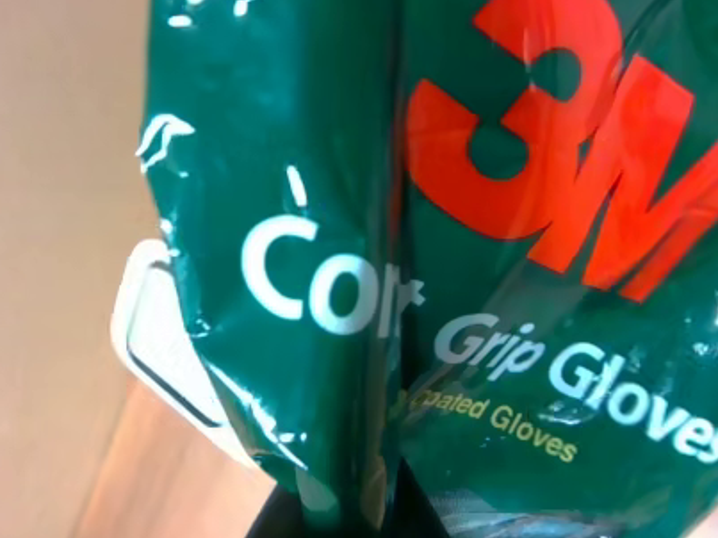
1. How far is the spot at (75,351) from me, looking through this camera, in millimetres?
446 mm.
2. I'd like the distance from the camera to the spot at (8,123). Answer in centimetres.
29.7 cm.
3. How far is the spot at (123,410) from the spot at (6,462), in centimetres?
10.1 cm.
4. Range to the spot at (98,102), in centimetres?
31.9 cm.
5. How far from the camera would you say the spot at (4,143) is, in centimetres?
30.3 cm.
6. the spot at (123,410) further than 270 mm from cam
Yes.
